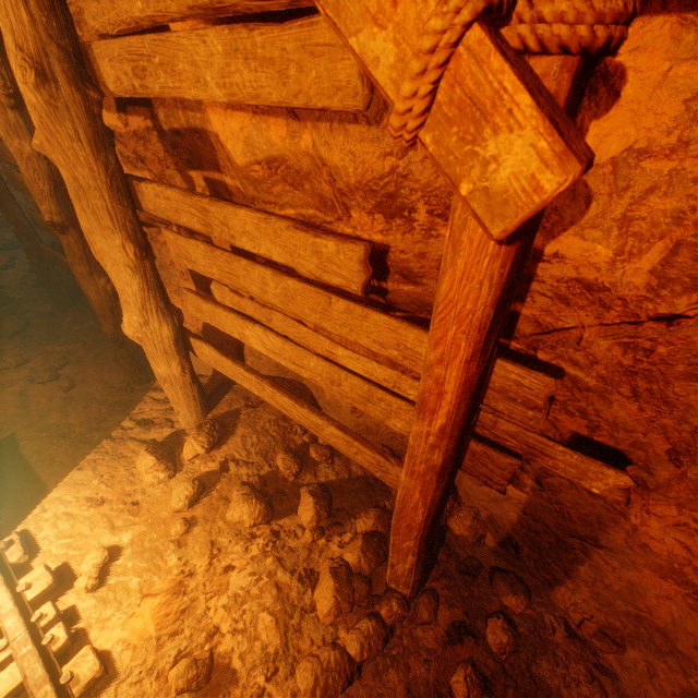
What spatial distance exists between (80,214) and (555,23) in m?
2.80

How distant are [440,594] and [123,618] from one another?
7.25ft

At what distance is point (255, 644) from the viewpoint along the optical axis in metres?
2.21

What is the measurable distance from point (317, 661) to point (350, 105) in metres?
2.77

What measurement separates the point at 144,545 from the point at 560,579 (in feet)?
10.2

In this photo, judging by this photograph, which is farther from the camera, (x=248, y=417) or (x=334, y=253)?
(x=248, y=417)

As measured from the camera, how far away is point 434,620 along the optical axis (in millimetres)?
2291

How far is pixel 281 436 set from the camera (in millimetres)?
3568

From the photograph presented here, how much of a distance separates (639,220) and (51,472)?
4.57m

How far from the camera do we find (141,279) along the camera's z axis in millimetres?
2713

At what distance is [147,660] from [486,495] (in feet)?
8.22

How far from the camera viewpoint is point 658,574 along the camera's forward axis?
5.91ft

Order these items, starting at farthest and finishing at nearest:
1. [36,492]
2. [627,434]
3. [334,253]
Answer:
1. [36,492]
2. [627,434]
3. [334,253]

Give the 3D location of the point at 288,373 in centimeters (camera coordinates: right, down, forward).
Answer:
(-69, 28, 398)

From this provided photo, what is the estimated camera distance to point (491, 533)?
2.72 m

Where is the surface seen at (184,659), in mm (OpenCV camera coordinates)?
(-1001, 1893, 2129)

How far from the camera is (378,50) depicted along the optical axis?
2.16 ft

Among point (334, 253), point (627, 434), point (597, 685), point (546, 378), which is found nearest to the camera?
point (546, 378)

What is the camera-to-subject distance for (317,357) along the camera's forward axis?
2.13 meters

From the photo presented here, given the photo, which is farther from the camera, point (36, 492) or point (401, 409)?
point (36, 492)

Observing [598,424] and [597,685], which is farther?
[597,685]

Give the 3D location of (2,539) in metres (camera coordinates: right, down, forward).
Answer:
(-2.76, 1.52, 2.78)

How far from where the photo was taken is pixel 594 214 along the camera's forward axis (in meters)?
1.30
